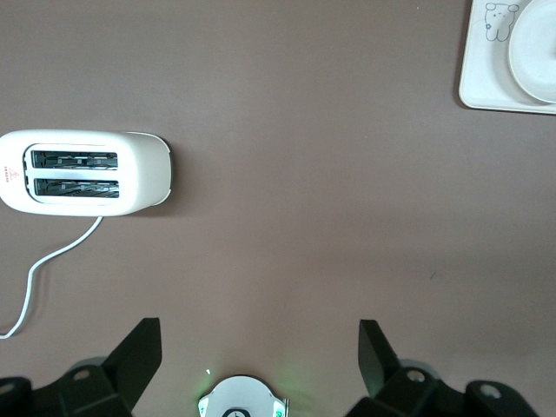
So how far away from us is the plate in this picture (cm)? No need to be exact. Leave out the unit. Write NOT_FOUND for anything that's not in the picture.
61
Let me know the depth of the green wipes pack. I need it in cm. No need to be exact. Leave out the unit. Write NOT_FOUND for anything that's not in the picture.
NOT_FOUND
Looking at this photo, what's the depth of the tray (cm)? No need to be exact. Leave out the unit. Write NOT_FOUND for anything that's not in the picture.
63
